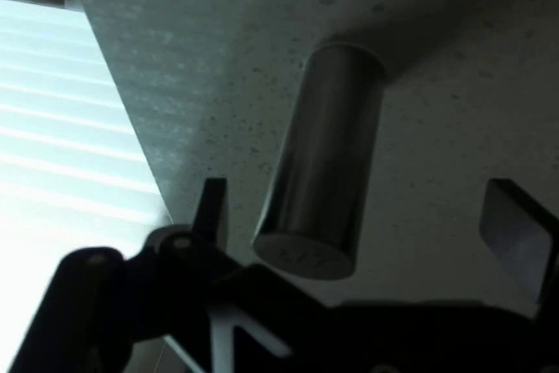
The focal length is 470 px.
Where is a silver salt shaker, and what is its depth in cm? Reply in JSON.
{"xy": [327, 159], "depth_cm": 15.2}
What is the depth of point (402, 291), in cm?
35.8
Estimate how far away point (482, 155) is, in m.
0.21
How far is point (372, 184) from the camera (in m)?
0.25
